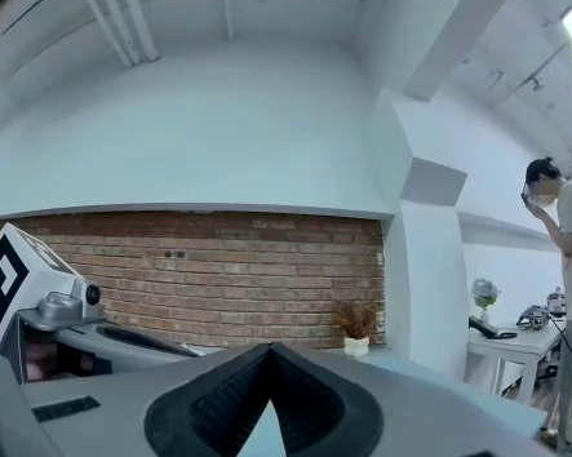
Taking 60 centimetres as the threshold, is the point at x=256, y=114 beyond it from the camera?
yes
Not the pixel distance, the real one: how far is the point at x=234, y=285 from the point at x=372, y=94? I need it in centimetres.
Just about 152.9 centimetres.
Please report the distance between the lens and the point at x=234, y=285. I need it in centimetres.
The camera is 87.9 centimetres from the point at x=234, y=285.
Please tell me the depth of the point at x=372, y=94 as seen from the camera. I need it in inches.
About 47.5 inches.
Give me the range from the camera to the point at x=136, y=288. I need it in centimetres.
Close to 80.6 centimetres.
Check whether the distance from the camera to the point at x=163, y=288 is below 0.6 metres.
no
